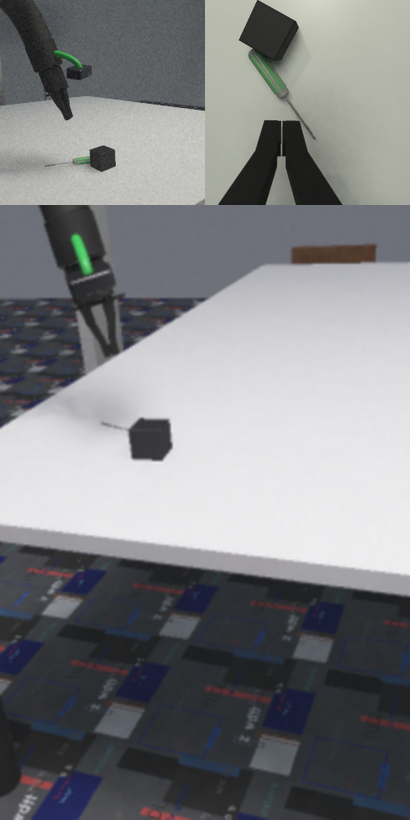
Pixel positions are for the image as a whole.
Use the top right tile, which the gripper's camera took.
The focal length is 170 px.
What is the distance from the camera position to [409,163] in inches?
10.75

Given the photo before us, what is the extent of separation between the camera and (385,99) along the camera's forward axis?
24.9 cm

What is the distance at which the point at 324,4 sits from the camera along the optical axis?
0.708ft

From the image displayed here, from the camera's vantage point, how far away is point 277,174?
0.937ft

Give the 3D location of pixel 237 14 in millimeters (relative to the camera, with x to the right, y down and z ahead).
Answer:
(-99, -125, 218)

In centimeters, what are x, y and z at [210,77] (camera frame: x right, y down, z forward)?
(-15.1, -3.9, 24.3)

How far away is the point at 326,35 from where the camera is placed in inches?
8.91

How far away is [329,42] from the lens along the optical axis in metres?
0.229

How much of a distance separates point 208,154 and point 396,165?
0.951 ft

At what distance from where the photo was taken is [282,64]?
237 millimetres

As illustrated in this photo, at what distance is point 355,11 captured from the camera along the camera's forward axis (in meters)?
0.218
